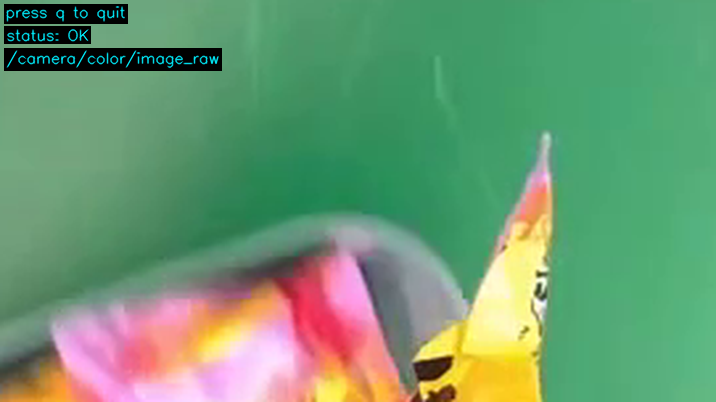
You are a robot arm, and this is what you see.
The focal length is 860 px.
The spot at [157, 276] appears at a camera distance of 23cm.
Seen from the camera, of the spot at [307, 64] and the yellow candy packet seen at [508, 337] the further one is the spot at [307, 64].
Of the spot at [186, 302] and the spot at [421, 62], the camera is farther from the spot at [421, 62].
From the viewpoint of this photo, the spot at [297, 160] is 23cm away.
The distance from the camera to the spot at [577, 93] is 25cm.
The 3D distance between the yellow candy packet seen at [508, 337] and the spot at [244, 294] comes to 12cm.
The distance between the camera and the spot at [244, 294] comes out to 20cm.
